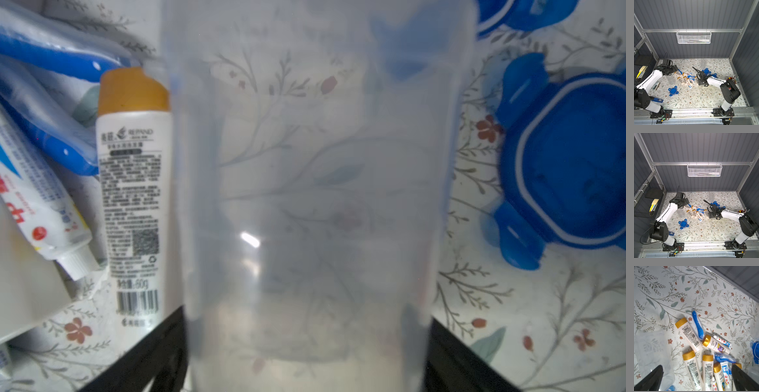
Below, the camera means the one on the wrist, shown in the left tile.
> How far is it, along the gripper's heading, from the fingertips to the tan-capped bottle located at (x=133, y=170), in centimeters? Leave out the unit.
4.3
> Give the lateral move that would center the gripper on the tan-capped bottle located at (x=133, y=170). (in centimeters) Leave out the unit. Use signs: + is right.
-8.8
